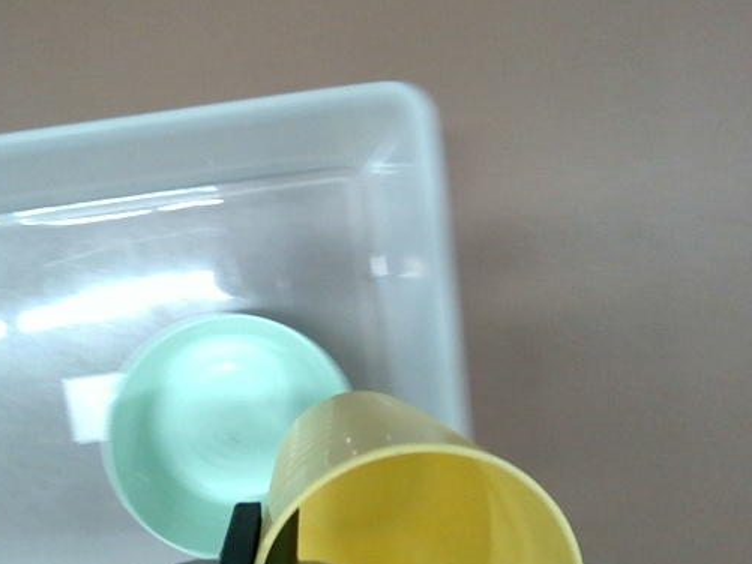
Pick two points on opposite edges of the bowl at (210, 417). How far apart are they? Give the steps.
True span ≈ 12.2 cm
Edges: (132, 515), (278, 322)
Span in pixels = √((278 - 132)² + (515 - 322)²) = 242 px
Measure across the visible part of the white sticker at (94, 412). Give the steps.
True span ≈ 3.6 cm
Edges: (90, 377), (98, 441)
Span in pixels = √((98 - 90)² + (441 - 377)²) = 64 px
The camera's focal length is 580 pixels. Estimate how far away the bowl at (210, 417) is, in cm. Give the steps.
Distance from the camera = focal length × true span / span in pixels = 580 × 12.2 / 242 = 29.2 cm
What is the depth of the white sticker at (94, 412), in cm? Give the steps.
Distance from the camera = focal length × true span / span in pixels = 580 × 3.6 / 64 = 32.6 cm
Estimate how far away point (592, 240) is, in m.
0.32
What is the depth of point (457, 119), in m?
0.31
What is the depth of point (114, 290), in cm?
31.3
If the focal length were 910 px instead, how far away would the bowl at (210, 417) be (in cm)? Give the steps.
Distance from the camera = focal length × true span / span in pixels = 910 × 12.2 / 242 = 45.9 cm
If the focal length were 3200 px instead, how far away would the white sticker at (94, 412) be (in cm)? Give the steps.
Distance from the camera = focal length × true span / span in pixels = 3200 × 3.6 / 64 = 180.0 cm
